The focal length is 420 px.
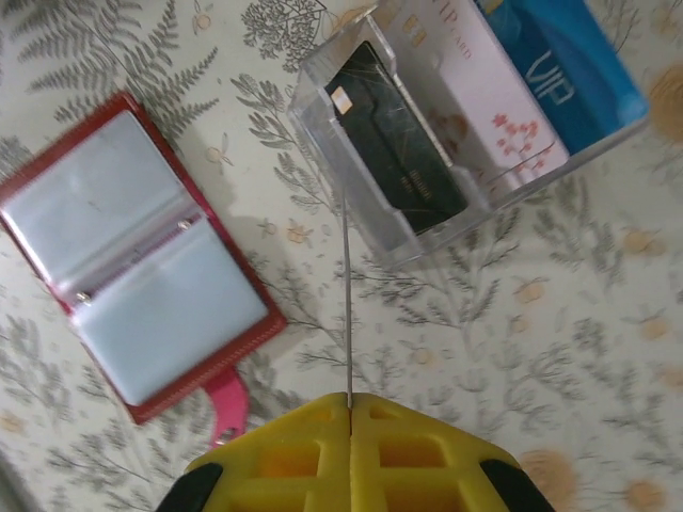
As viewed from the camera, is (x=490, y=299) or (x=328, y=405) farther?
(x=490, y=299)

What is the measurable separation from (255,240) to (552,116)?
6.17 inches

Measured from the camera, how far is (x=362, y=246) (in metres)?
0.229

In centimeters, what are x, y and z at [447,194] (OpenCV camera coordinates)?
(4.5, -2.7, 18.3)

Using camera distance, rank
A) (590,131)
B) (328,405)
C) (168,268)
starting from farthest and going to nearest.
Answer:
(168,268) > (590,131) > (328,405)

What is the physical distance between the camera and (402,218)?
186mm

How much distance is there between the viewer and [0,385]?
243 mm

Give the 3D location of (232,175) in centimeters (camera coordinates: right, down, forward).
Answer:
(-6.3, -4.5, 23.1)

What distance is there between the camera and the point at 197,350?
0.226 meters

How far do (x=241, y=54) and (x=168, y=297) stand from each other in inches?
5.48

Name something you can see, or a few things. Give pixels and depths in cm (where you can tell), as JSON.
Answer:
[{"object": "dark card", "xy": [400, 149], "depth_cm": 18.9}, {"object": "card holder", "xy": [128, 283], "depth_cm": 22.7}, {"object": "clear box", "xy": [318, 123]}]

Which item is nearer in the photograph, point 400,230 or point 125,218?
point 400,230

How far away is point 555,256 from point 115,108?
25.4 cm

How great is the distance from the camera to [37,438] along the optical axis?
243 millimetres

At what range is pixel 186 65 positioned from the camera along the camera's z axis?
0.230 metres

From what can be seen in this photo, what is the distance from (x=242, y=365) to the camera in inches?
9.24

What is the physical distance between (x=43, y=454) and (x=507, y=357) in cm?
27.5

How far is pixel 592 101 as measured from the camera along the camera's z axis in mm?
164
